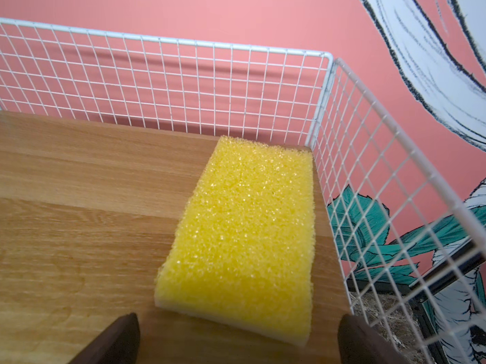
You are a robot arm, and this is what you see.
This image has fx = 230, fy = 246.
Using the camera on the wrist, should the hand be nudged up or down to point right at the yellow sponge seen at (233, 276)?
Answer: up
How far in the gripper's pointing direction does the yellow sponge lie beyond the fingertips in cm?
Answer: 1.2
